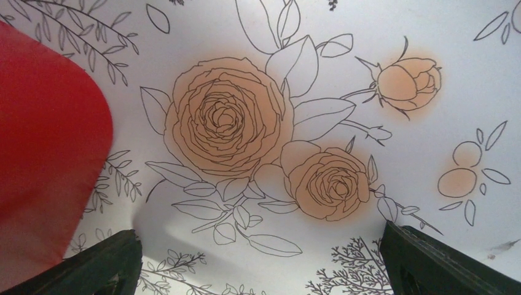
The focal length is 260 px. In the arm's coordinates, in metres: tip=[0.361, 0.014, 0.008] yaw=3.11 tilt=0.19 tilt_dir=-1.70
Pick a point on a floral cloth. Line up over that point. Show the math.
Floral cloth: pixel (319, 123)
Going straight down, the gripper lands at: (267, 240)
Offset right in the picture ~ 0.018 m
Offset up in the picture ~ 0.044 m
Picture right, in the arm's axes = (cos(yaw), sin(yaw)) = (cos(3.11), sin(3.11)) = (-1.000, 0.032)
Picture up, in the arm's axes = (-sin(yaw), cos(yaw)) = (-0.032, -1.000)
Move = offset right * picture right + offset up * picture up = 0.018 * (-1.000, 0.032) + 0.044 * (-0.032, -1.000) = (-0.019, -0.043) m
Goal = tip + move = (0.361, 0.014) + (-0.019, -0.043) = (0.342, -0.029) m
Length of the move = sqrt((-0.019)**2 + (-0.043)**2) = 0.047 m
Lined up before moving (within 0.02 m)? 0.047 >= 0.02, so no
